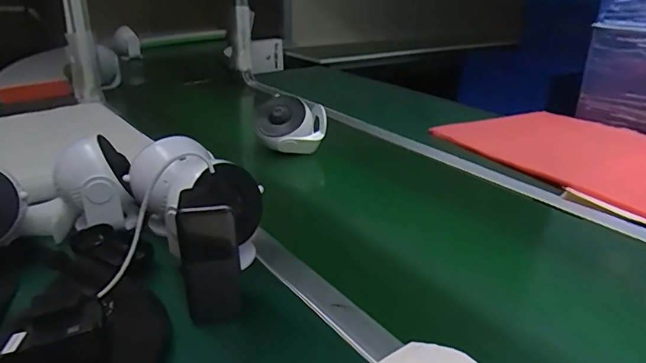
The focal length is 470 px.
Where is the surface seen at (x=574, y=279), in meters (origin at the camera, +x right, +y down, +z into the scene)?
(0.615, 0.241, 1.144)

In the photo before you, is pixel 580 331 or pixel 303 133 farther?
pixel 580 331

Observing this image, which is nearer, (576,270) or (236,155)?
(576,270)

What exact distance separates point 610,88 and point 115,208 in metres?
1.052

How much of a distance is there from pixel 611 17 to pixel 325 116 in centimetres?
66.9

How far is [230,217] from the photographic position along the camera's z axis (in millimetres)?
434

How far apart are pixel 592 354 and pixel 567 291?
151 millimetres

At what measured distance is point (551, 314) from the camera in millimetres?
1169

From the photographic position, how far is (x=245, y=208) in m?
0.535

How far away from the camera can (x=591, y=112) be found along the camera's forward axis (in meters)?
1.099

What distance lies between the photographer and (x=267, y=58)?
6.205 ft

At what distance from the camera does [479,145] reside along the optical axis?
41.31 inches

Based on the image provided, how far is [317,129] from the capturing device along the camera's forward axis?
3.009ft

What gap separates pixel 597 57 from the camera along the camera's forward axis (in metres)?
1.062

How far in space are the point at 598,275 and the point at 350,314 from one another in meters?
0.885

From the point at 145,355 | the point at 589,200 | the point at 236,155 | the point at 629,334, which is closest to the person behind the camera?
the point at 145,355

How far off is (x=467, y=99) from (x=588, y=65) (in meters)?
1.132

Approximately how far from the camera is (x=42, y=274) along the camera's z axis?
51.2 cm

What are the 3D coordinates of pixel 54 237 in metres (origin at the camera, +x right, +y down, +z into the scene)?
(-0.353, 0.074, 0.614)

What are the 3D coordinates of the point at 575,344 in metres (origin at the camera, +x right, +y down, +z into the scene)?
(0.612, 0.395, 1.134)

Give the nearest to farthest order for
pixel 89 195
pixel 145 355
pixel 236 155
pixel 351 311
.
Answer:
pixel 145 355 < pixel 351 311 < pixel 89 195 < pixel 236 155

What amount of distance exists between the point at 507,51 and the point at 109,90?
5.555ft

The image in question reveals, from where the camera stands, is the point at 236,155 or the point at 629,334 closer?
the point at 629,334
